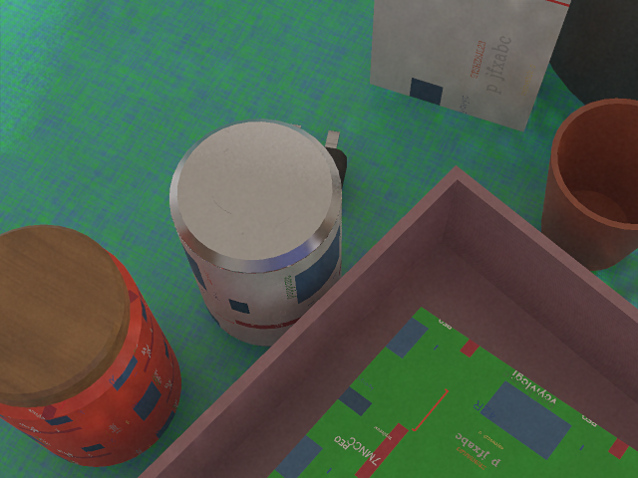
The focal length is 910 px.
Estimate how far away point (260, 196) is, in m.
0.385
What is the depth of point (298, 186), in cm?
38.7
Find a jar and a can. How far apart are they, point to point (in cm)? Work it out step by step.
Jar: at (80, 350), depth ≈ 34.1 cm
Can: at (259, 224), depth ≈ 38.0 cm
Difference in the image plane ≈ 8.0 cm
Depth difference = 38.0 - 34.1 = 3.9 cm
Total distance = √(difference in the image plane² + depth difference²) = √(8.0² + 3.9²) = 8.9 cm
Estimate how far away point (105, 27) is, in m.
0.558
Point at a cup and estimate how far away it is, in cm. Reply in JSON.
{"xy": [596, 182], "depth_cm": 49.4}
